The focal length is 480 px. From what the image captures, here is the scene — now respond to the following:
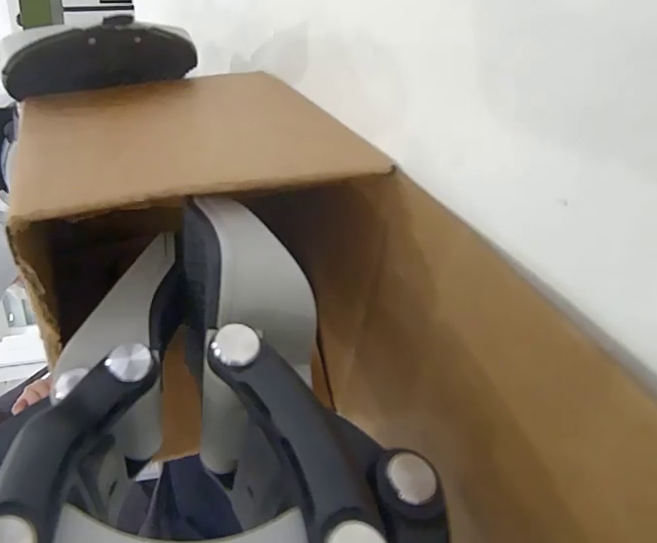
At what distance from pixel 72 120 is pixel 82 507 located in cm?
9.8

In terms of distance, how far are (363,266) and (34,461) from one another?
0.279 ft

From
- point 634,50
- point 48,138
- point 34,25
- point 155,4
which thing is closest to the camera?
point 634,50

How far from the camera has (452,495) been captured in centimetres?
10.5

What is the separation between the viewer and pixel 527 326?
8.0 cm

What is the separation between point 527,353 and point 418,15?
0.061 metres

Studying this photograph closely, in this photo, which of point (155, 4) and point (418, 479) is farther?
point (155, 4)

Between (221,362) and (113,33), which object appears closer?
(221,362)

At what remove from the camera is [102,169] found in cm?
9.7

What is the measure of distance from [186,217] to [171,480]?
0.766m

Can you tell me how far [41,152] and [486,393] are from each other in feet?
0.354

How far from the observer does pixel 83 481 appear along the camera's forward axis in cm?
6.6

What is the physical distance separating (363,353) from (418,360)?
0.024m

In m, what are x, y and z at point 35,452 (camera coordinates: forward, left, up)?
(0.060, 0.041, -0.027)

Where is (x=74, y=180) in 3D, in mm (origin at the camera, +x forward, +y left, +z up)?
(92, 55, 20)

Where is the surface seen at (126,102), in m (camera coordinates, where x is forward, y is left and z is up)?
(0.128, 0.060, 0.051)

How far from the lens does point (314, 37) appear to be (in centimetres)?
12.5

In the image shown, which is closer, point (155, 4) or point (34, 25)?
point (155, 4)

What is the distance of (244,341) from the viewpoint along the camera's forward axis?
8.6 cm

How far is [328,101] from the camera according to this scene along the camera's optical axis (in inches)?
4.92

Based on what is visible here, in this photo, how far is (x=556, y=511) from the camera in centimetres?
8.2

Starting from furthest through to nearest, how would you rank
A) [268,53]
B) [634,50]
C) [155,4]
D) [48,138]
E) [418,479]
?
[155,4] → [268,53] → [48,138] → [418,479] → [634,50]

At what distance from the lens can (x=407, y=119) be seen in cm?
9.6
